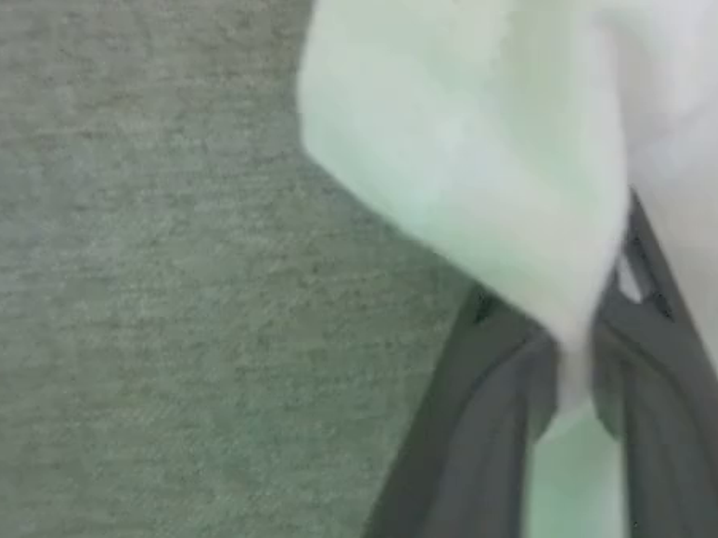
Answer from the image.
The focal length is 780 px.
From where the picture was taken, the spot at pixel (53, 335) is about 10.5 centimetres away.
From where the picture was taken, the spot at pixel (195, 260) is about 9.9 centimetres away.
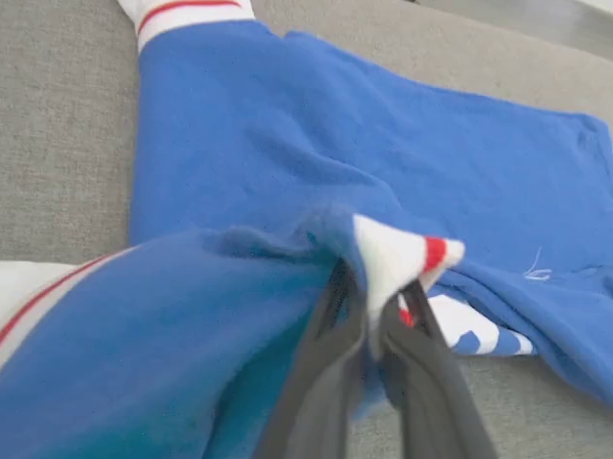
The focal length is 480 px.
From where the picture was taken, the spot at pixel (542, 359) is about 24.4 centimetres away.
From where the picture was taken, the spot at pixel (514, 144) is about 30.5 centimetres away.
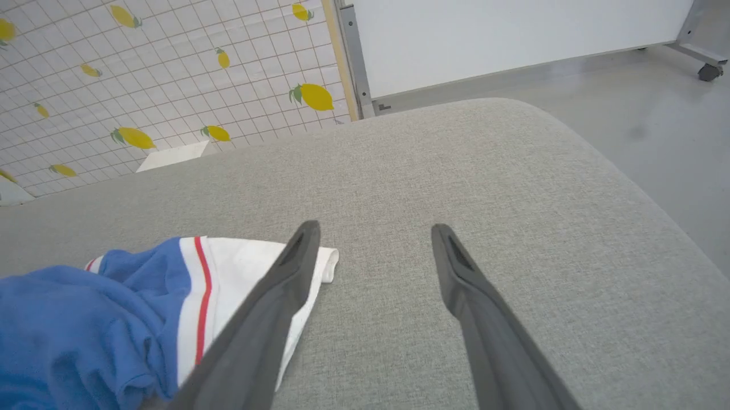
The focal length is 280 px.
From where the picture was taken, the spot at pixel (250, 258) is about 22.3 centimetres away.
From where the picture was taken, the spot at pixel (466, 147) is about 30.5 centimetres away.
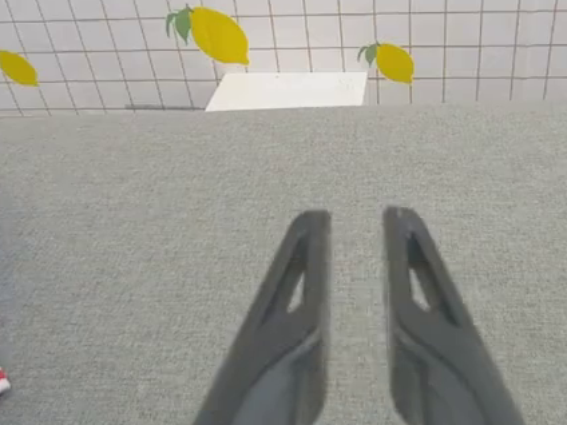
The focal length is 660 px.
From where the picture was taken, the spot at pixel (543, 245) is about 30.0 centimetres away.
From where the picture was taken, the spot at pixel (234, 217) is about 34.8 centimetres away.
